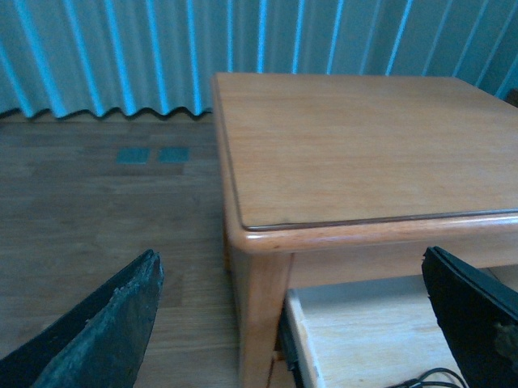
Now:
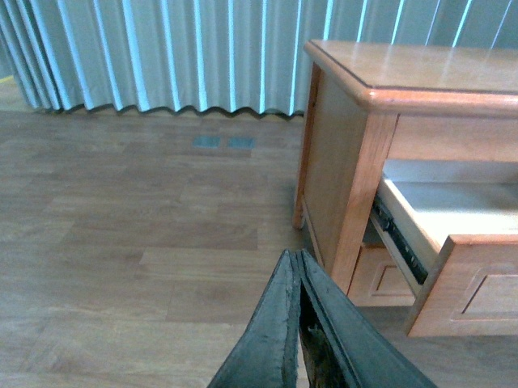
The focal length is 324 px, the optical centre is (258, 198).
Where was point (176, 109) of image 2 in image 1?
[99, 113]
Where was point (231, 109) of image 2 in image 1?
[164, 111]
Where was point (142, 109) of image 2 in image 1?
[58, 115]
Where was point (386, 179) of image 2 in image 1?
[292, 301]
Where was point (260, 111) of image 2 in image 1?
[196, 112]
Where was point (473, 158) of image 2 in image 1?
[395, 275]
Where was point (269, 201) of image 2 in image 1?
[199, 235]
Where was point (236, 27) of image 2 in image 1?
[159, 21]
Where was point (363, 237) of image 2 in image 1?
[275, 349]
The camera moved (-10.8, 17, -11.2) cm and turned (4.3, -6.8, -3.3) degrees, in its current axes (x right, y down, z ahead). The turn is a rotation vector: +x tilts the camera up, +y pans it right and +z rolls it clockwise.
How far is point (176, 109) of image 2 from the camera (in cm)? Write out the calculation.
Same point in image 1: (99, 113)
Lens distortion: small
Without the rotation = (99, 113) rotated by (-4.3, 6.8, 3.3) degrees = (151, 135)
Shift in y = 135 - 109 = 26 px
Pixels from centre = 135 - 198 = -63 px
Depth = (focal length × move down - pixels from centre × move ahead) / shift = (324 × 17 - (-63) × (-11.2)) / 26 = (5508 - 705.6) / 26 = 4802.4 / 26 = 184.7 cm
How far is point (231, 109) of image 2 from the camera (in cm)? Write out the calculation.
Same point in image 1: (164, 111)
Lens distortion: small
Without the rotation = (164, 111) rotated by (-4.3, 6.8, 3.3) degrees = (210, 135)
Shift in y = 135 - 109 = 26 px
Pixels from centre = 135 - 198 = -63 px
Depth = (focal length × move down - pixels from centre × move ahead) / shift = (324 × 17 - (-63) × (-11.2)) / 26 = (5508 - 705.6) / 26 = 4802.4 / 26 = 184.7 cm
